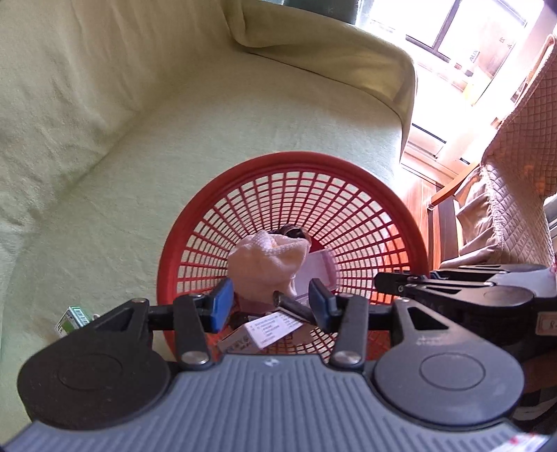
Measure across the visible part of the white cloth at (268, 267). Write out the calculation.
True size ≈ 6.9 cm
Endpoints: (228, 260), (295, 273)
Size in the image = √((295 − 228)² + (273 − 260)²) = 68 px
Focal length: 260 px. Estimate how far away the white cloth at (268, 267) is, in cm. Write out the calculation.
Distance from the camera = focal length × true size / size in the image = 260 × 6.9 / 68 = 26.4 cm
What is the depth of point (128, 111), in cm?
42.6
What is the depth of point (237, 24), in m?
0.571
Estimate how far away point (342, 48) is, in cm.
56.9
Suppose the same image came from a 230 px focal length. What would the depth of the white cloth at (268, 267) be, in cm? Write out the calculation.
Distance from the camera = focal length × true size / size in the image = 230 × 6.9 / 68 = 23.3 cm
